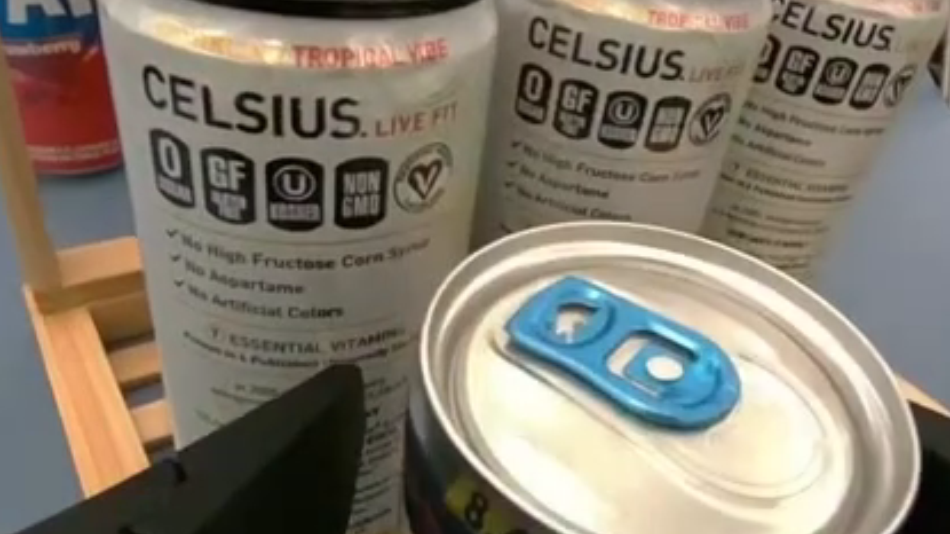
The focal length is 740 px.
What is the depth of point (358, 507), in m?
0.153
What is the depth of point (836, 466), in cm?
7.7
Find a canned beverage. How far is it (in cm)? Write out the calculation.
Pixel: (651, 457)
Endpoints: (413, 448), (919, 448)
Apparent span = 919 - 413 = 506 px
True span ≈ 5.1 cm
Distance = focal length * true span / apparent span = 740 * 5.1 / 506 = 7.5 cm
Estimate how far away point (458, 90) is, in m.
0.112
